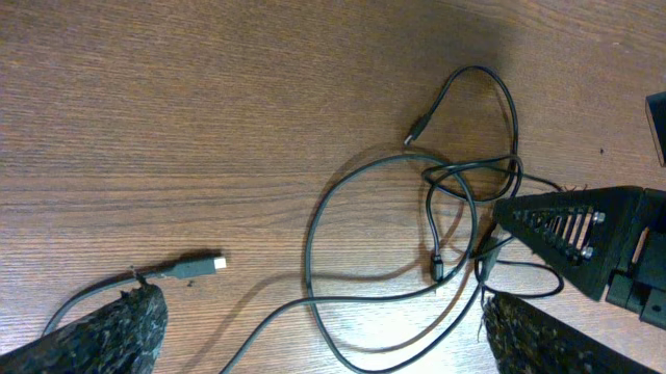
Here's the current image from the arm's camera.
Question: From where this photo was taken, how far away is the point at column 269, row 155?
Options: 13cm | 7cm | 22cm
Answer: 22cm

Question: From where this photo was taken, how far away is the point at column 220, row 75?
Options: 11cm | 21cm
Answer: 21cm

Question: From where this photo was taken, how far away is the point at column 45, row 284?
Options: 19cm | 11cm
Answer: 19cm

